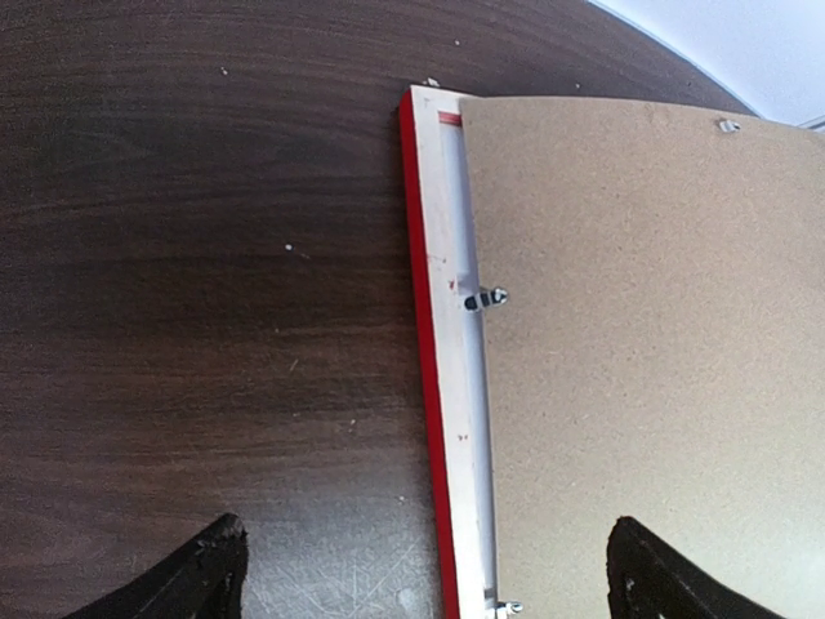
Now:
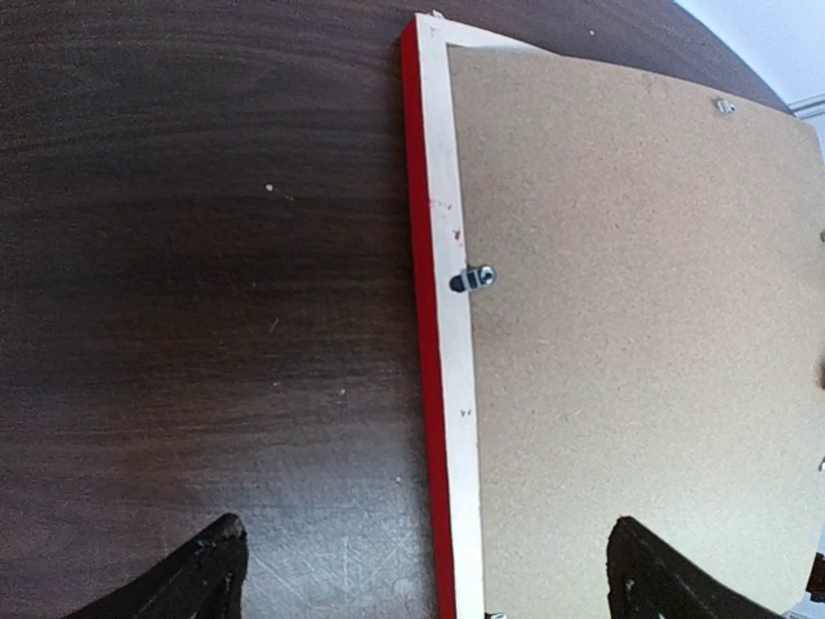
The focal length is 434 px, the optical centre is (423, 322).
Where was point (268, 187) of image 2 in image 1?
[287, 247]
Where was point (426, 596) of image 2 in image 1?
[427, 605]
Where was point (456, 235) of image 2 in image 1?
[452, 283]
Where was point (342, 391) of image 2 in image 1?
[352, 421]
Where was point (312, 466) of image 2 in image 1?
[326, 485]
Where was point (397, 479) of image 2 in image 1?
[401, 497]
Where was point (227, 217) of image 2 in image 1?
[253, 272]
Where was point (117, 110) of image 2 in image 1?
[155, 176]
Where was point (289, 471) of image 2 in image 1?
[306, 489]
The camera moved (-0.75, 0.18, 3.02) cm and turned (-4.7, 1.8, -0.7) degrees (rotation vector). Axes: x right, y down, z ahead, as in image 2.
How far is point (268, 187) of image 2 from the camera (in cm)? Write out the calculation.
Same point in image 1: (287, 247)
Lens distortion: too large to triangulate
Depth by eye ≈ 16.7 cm
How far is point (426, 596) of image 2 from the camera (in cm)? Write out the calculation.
Same point in image 1: (427, 605)
Lens distortion: too large to triangulate
Depth by eye ≈ 19.2 cm
